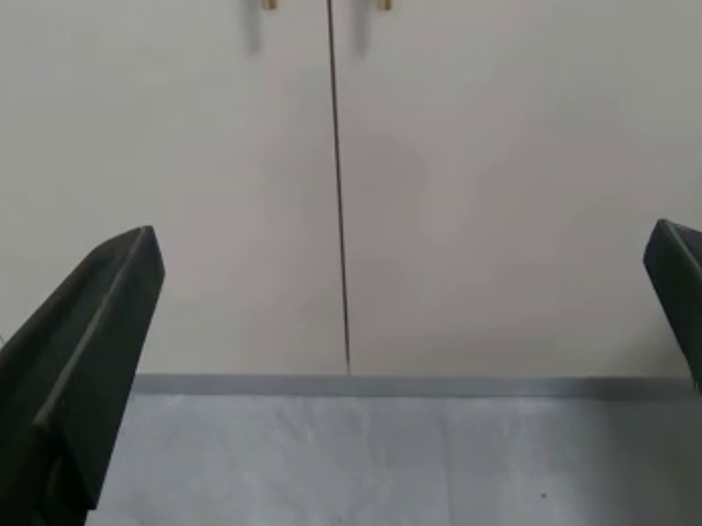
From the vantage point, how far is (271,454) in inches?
34.80

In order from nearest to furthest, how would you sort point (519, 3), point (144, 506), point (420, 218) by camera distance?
1. point (519, 3)
2. point (420, 218)
3. point (144, 506)

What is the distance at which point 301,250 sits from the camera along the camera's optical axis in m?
0.69

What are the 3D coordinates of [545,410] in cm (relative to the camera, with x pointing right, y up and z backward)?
(27.4, -20.7, -91.6)

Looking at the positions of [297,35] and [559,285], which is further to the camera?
[559,285]

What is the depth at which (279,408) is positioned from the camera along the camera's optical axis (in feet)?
3.08

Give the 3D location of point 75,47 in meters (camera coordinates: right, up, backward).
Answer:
(-0.223, 0.175, -0.536)

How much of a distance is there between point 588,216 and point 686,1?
215 mm

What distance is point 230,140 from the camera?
594 mm

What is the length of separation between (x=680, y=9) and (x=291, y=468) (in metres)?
0.68

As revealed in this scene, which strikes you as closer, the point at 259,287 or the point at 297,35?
the point at 297,35

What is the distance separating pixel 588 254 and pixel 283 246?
0.32 meters

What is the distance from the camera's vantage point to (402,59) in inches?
21.18

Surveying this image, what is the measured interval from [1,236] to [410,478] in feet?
1.84

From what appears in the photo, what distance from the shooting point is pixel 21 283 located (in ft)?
2.37

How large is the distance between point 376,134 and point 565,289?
28.7cm

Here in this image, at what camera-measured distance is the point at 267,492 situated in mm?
845

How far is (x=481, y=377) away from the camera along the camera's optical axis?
89.2 centimetres

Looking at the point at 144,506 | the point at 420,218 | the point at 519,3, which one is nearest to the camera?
the point at 519,3

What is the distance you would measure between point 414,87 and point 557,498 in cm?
56.0

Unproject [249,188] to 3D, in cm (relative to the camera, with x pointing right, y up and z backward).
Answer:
(-9.6, 7.1, -63.0)

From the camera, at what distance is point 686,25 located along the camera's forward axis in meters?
0.51
